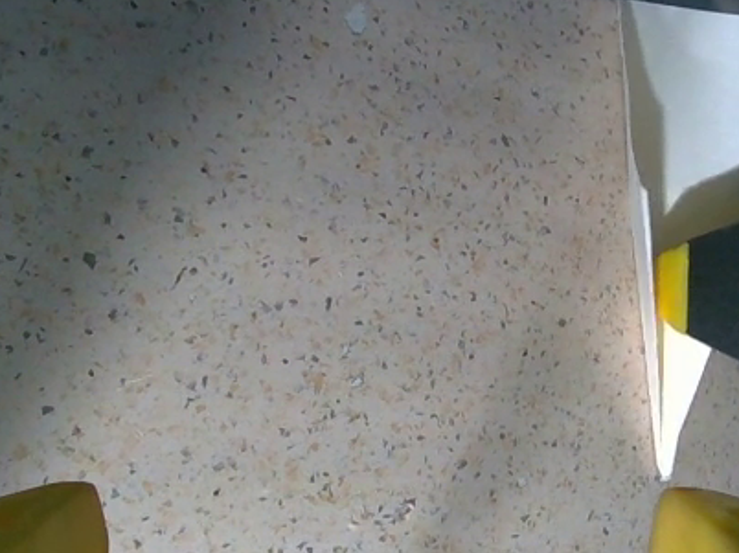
How far would I have to move to get from the surface at (502, 454) to the surface at (238, 456) in a straight line?
A: 17.7 cm B: 30.6 cm C: 10.3 cm
C
Quick one: the surface at (346, 179) nearer the lens than the surface at (576, 166)?
A: Yes B: No
A
How far does the surface at (181, 533) lie from the point of view of this shot?
A: 12.0 cm B: 7.2 cm C: 19.9 cm
C
Compared to the surface at (486, 10), how much farther from the lens is the surface at (716, 206)?
A: 5.8 cm B: 2.7 cm C: 1.3 cm
A
What's the depth of the surface at (238, 456) in this frame?
A: 34.0 cm B: 12.8 cm C: 20.9 cm
C
Depth estimate for the surface at (502, 454), please.
A: 14.8 cm B: 82.0 cm C: 26.2 cm D: 46.4 cm
C
